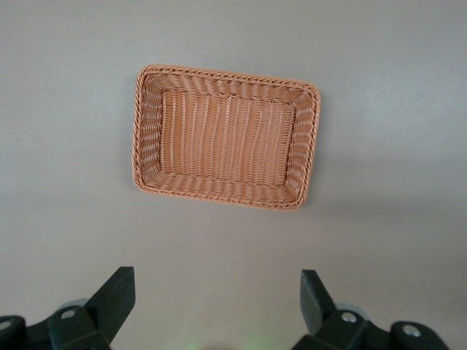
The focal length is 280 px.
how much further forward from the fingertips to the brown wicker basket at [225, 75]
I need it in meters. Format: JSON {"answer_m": 0.370}
